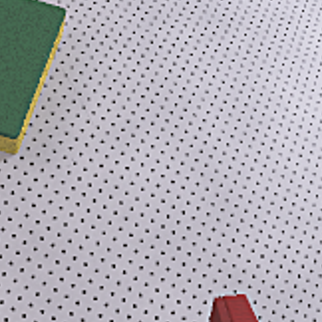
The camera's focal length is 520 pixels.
Operator: Which is more close to camera, the surface at (279, 110) or the surface at (82, 297)?
Robot: Looks like the surface at (82, 297).
Operator: distance from camera to the surface at (277, 284)?
Robot: Looks like 36.8 cm.
Operator: Find the real distance, not the image one, between the surface at (118, 12) and the surface at (279, 110).
Robot: It's about 15.9 cm.
Operator: how far away is the surface at (82, 297) from the surface at (34, 223)
Robot: Around 5.9 cm.
